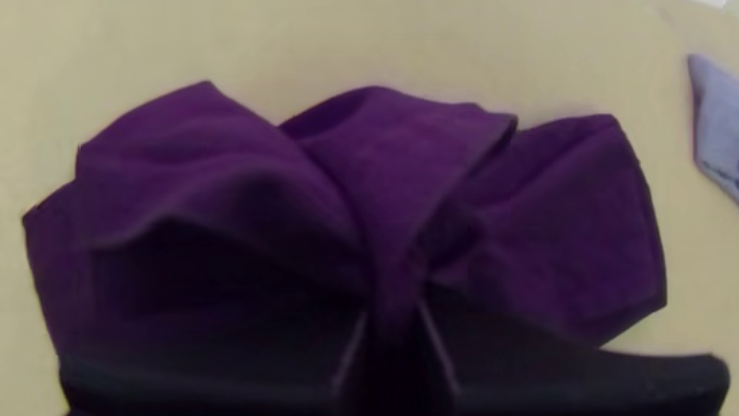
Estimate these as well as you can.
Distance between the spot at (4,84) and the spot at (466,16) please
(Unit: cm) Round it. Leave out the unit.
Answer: 34
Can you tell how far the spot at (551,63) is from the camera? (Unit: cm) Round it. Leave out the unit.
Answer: 37
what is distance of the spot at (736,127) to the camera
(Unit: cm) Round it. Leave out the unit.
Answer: 40
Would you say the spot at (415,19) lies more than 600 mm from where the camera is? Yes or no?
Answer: No
